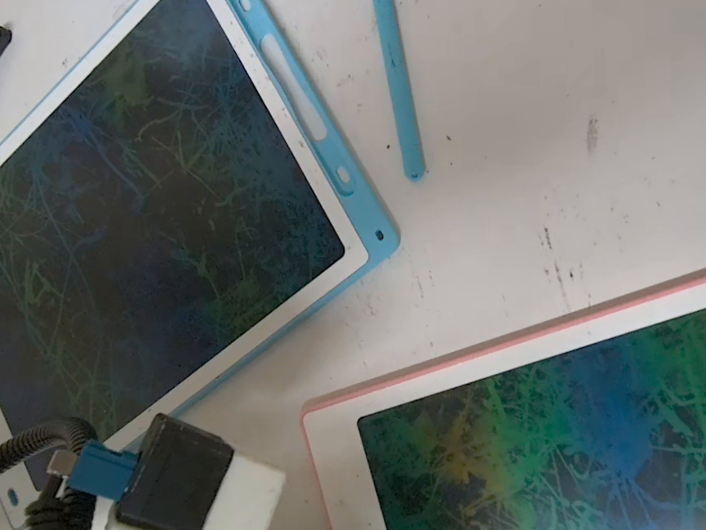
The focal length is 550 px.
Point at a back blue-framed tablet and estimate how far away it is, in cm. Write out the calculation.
Position in the image: (163, 220)
Edges: (38, 104), (235, 368)
Span in pixels = sqrt((235 - 38)^2 + (368 - 104)^2) = 329 px
Actual span ≈ 18.7 cm
Distance = focal length * actual span / span in pixels = 550 * 18.7 / 329 = 31.3 cm
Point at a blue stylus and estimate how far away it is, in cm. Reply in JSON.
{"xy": [397, 77], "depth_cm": 25.0}
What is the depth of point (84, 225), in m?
0.304
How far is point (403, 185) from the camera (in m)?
0.252
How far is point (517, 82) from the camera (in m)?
0.236
